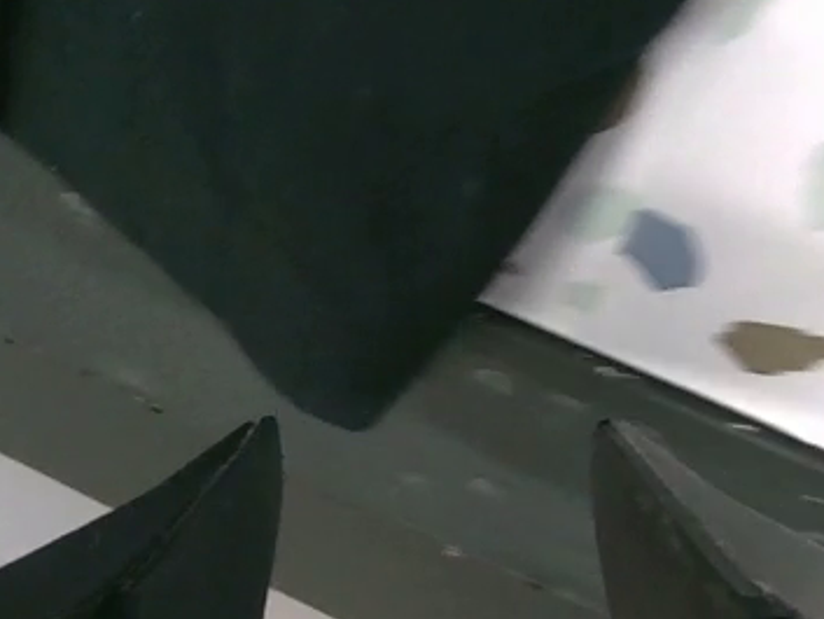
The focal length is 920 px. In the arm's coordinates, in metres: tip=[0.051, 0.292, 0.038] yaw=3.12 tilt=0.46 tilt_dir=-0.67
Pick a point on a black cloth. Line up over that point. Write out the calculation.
Black cloth: pixel (318, 15)
Where the gripper would land: (498, 339)
Offset right in the picture ≈ -0.030 m
Offset up in the picture ≈ 0.057 m
Picture right, in the arm's axes = (cos(yaw), sin(yaw)) = (cos(3.12), sin(3.12)) = (-1.000, 0.022)
Picture up, in the arm's axes = (-sin(yaw), cos(yaw)) = (-0.022, -1.000)
Move = offset right · picture right + offset up · picture up = -0.030 · (-1.000, 0.022) + 0.057 · (-0.022, -1.000) = (0.029, -0.058) m
Target = tip + move = (0.051, 0.292) + (0.029, -0.058) = (0.080, 0.234) m
Length of the move = √(0.029² + (-0.058)²) = 0.065 m
Lined up before moving (within 0.02 m)? 0.065 ≥ 0.02, so no
